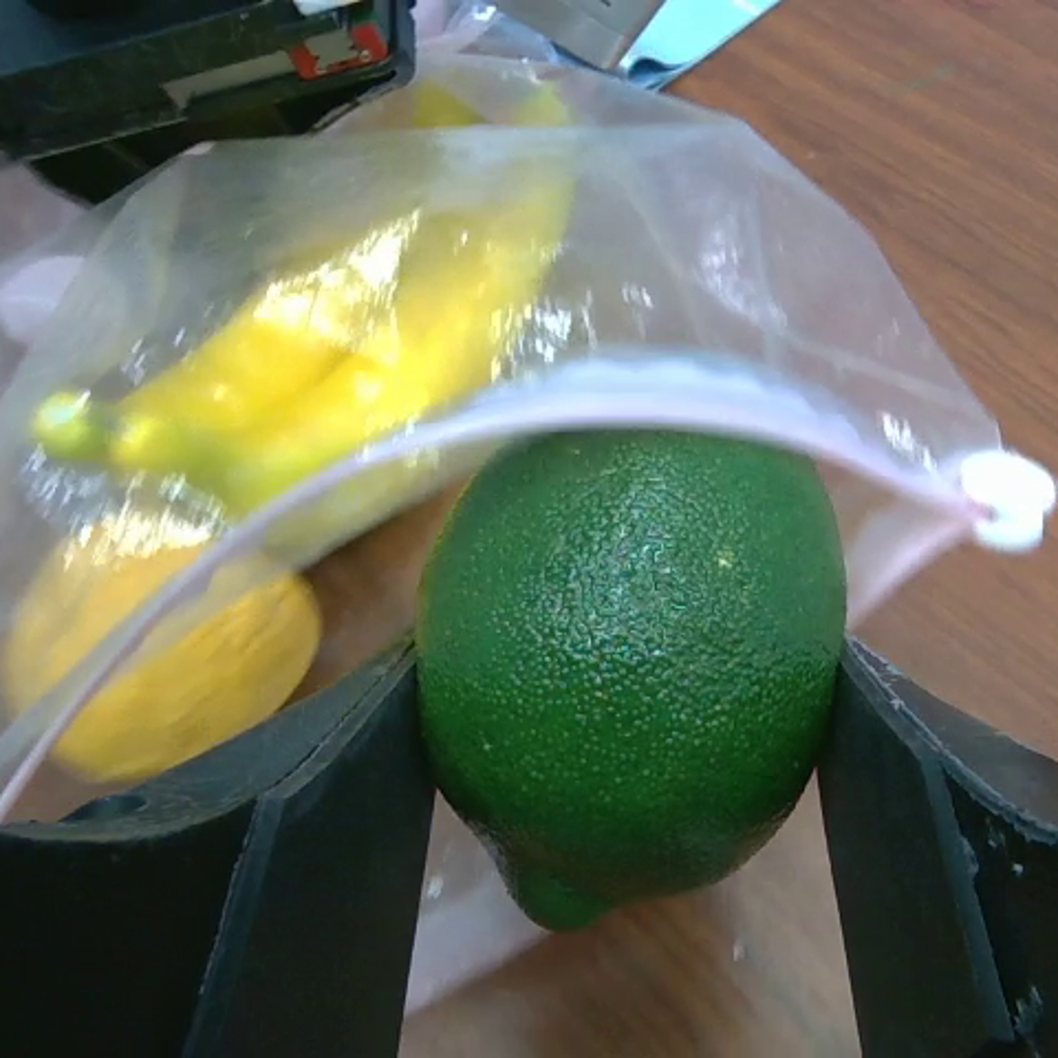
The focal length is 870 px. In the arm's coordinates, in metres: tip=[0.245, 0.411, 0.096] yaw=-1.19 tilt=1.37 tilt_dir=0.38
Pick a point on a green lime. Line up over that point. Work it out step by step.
Green lime: pixel (631, 596)
Where the gripper would land: (629, 647)
Gap right in the picture ~ 0.001 m
Gap up in the picture ~ -0.009 m (measured parallel to the ground, though from here the point appears above the landing spot)
Picture right, in the arm's axes = (cos(yaw), sin(yaw)) = (cos(-1.19), sin(-1.19)) = (0.372, -0.928)
Picture up, in the arm's axes = (-sin(yaw), cos(yaw)) = (0.928, 0.372)
Move = gap right * picture right + gap up * picture up = 0.001 * (0.372, -0.928) + (-0.009) * (0.928, 0.372) = (-0.008, -0.004) m
New position = tip + move = (0.245, 0.411) + (-0.008, -0.004) = (0.237, 0.407) m
Distance to move = sqrt((-0.008)**2 + (-0.004)**2) = 0.009 m
Already lined up (within 0.02 m)? 0.009 < 0.02, so yes
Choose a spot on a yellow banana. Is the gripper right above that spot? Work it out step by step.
Yellow banana: pixel (333, 353)
Where the gripper would land: (629, 647)
Gap right in the picture ~ -0.072 m
Gap up in the picture ~ 0.086 m
Picture right, in the arm's axes = (cos(yaw), sin(yaw)) = (cos(-1.19), sin(-1.19)) = (0.372, -0.928)
Picture up, in the arm's axes = (-sin(yaw), cos(yaw)) = (0.928, 0.372)
Move = gap right * picture right + gap up * picture up = -0.072 * (0.372, -0.928) + 0.086 * (0.928, 0.372) = (0.053, 0.099) m
New position = tip + move = (0.245, 0.411) + (0.053, 0.099) = (0.298, 0.510) m
Distance to move = sqrt(0.053**2 + 0.099**2) = 0.112 m
Lined up (within 0.02 m)? 0.112 >= 0.02, so no
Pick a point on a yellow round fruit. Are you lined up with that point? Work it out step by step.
Yellow round fruit: pixel (157, 662)
Where the gripper would land: (629, 647)
Gap right in the picture ~ -0.094 m
Gap up in the picture ~ 0.005 m
Picture right, in the arm's axes = (cos(yaw), sin(yaw)) = (cos(-1.19), sin(-1.19)) = (0.372, -0.928)
Picture up, in the arm's axes = (-sin(yaw), cos(yaw)) = (0.928, 0.372)
Move = gap right * picture right + gap up * picture up = -0.094 * (0.372, -0.928) + 0.005 * (0.928, 0.372) = (-0.030, 0.089) m
New position = tip + move = (0.245, 0.411) + (-0.030, 0.089) = (0.215, 0.500) m
Distance to move = sqrt((-0.030)**2 + 0.089**2) = 0.094 m
Lined up (within 0.02 m)? 0.094 >= 0.02, so no
